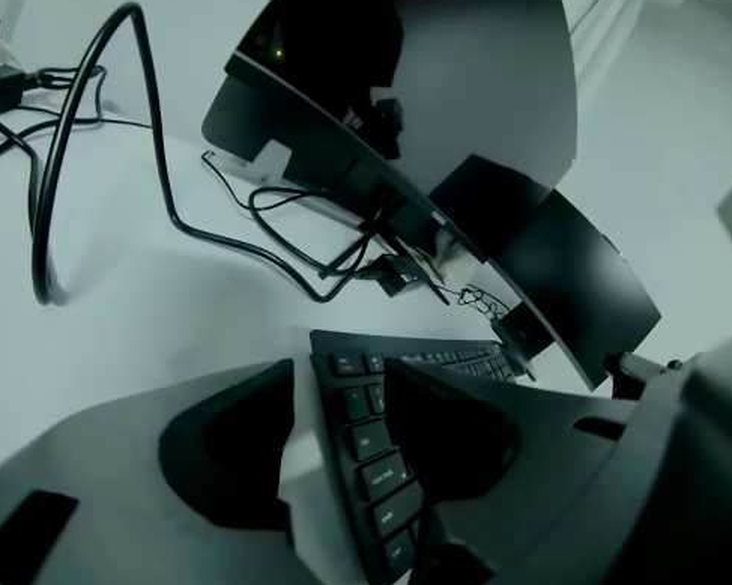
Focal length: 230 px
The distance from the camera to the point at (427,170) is 24 centimetres.
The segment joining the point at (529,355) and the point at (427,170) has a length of 72 centimetres.
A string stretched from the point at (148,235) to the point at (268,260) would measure 9 centimetres.
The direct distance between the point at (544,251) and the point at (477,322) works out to 32 centimetres.
